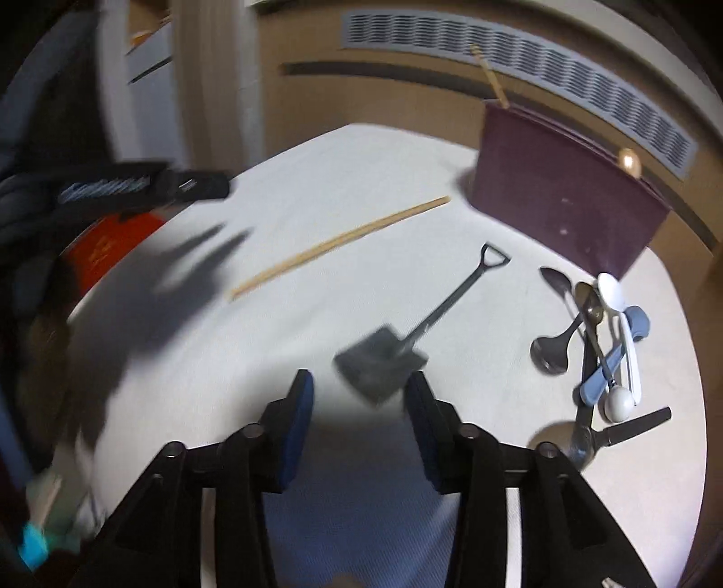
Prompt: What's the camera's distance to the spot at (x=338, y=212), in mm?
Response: Close to 220 millimeters.

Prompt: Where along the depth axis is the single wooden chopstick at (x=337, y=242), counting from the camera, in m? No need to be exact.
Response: 0.20 meters or so.

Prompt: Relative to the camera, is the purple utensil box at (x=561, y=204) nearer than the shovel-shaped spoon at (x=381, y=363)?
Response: No

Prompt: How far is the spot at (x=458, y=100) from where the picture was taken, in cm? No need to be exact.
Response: About 31 centimeters from the camera.

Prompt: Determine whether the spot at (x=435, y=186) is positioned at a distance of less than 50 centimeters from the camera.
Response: Yes

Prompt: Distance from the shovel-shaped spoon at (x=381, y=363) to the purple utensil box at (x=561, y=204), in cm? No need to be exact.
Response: They're about 20 centimeters apart.

